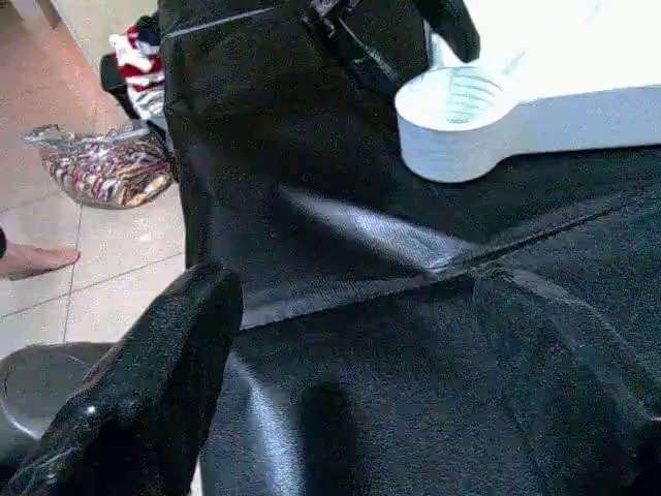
Measured in 3D, the distance from point (147, 346) to point (594, 351) is 3 inches.
From point (197, 395) to point (59, 471) it is 1 inch.
In terms of distance to the camera, between point (197, 395) and point (59, 471) the larger belongs to point (197, 395).
Looking through the camera, point (147, 346) is about 3 inches away.
